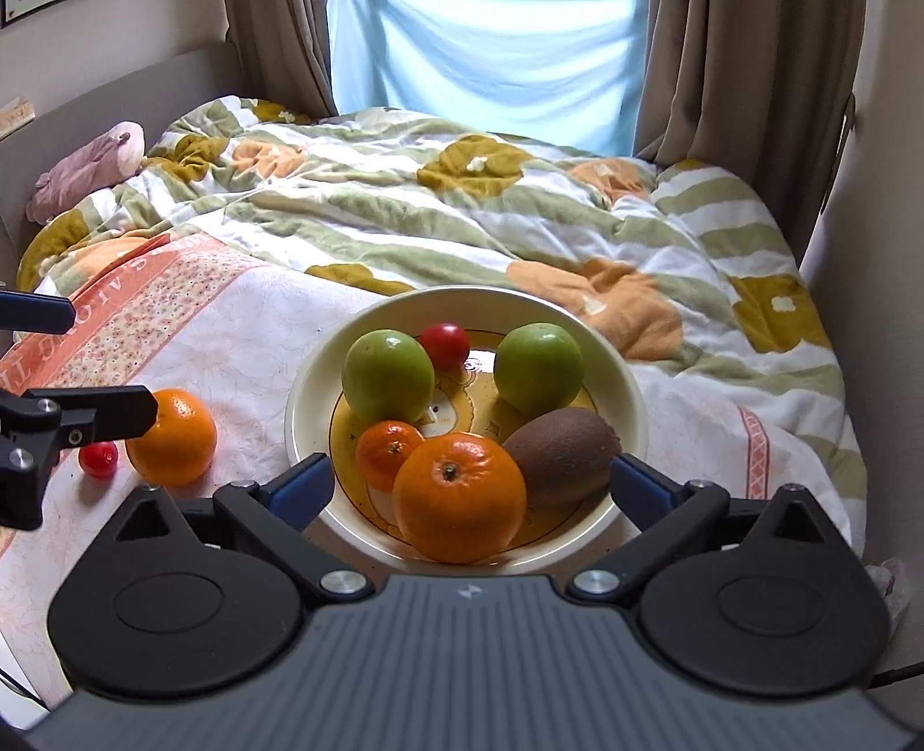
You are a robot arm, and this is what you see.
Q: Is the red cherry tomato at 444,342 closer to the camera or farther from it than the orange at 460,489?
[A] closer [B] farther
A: [B]
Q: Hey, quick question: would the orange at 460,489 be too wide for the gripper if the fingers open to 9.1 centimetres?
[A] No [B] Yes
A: [A]
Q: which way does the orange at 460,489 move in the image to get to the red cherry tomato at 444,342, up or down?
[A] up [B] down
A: [A]
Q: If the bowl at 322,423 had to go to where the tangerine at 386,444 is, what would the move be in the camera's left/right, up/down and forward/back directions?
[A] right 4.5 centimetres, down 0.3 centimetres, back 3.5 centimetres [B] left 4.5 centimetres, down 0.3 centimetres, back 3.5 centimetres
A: [A]
